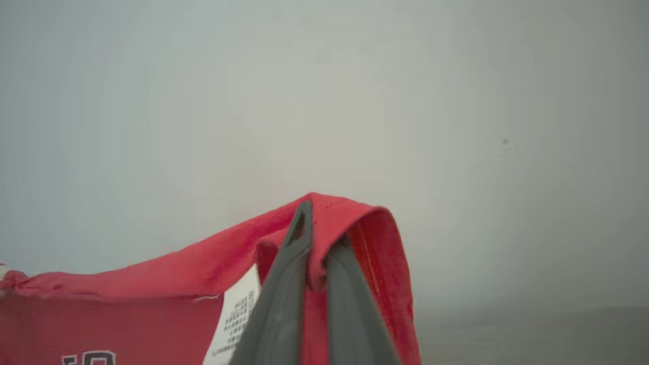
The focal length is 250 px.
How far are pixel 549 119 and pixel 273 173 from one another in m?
0.46

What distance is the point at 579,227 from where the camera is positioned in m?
0.40

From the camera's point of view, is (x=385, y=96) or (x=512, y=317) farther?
(x=512, y=317)

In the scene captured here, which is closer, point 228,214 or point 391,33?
point 391,33

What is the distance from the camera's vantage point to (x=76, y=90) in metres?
0.47

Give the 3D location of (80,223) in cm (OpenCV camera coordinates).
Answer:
(-54.6, 9.5, 53.8)

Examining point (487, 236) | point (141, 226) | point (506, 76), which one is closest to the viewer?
point (506, 76)

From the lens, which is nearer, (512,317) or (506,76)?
(506,76)

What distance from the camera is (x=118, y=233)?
0.53 meters

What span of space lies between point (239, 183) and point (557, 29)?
1.869ft

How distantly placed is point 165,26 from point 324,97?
1.015ft

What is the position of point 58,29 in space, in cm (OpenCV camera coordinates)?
(-51.7, -29.7, 44.7)

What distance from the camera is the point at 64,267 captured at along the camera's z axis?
0.58 metres

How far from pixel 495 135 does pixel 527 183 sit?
10.0cm

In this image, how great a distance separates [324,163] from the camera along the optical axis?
17.08 inches

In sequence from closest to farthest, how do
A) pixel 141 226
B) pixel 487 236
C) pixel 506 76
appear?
pixel 506 76, pixel 487 236, pixel 141 226

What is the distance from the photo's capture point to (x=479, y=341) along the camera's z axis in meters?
0.31

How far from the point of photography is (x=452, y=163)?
0.41 m

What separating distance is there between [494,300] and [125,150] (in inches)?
30.09

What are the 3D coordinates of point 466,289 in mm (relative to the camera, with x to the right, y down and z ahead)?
(267, 200, 453)

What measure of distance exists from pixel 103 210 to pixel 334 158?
0.51m

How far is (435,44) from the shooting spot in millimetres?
374

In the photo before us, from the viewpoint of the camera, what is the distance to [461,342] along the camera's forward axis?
31.2cm
